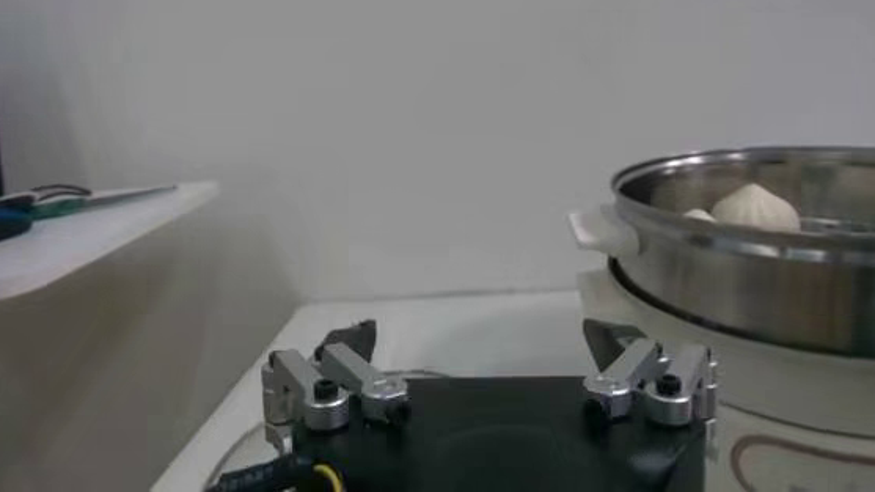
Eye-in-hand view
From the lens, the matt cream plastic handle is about 39.6 centimeters away.
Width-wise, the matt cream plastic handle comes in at 4.2 centimeters.
